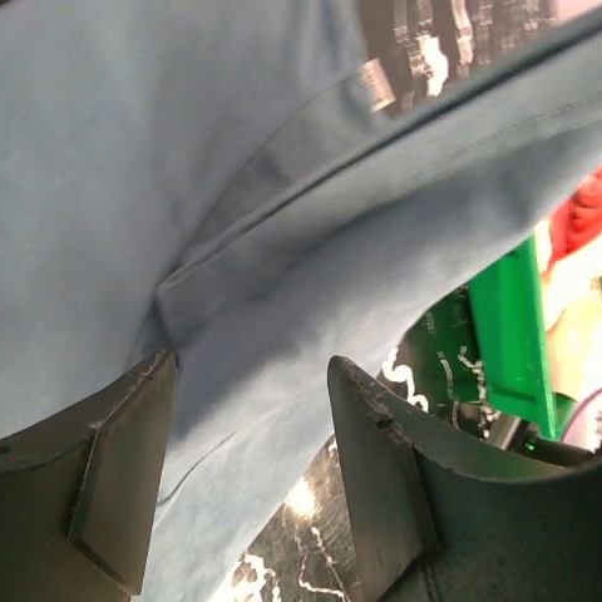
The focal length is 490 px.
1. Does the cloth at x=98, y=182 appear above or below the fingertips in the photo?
above
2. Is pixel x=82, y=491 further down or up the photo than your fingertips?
down
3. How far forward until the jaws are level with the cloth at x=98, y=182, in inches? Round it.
~3 in
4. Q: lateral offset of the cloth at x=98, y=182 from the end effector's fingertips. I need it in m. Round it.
left 0.06 m
